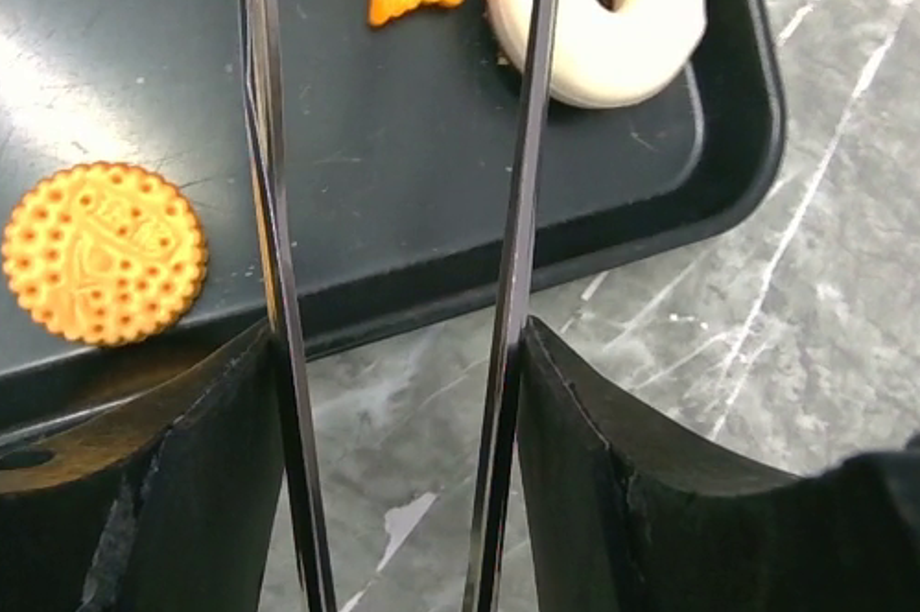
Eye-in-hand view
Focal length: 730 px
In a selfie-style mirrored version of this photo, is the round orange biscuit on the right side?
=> yes
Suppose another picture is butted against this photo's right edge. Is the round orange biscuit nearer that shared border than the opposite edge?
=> no
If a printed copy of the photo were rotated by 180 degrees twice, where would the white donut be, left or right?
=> right
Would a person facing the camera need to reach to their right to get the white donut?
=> no
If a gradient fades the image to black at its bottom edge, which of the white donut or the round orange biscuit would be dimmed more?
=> the round orange biscuit
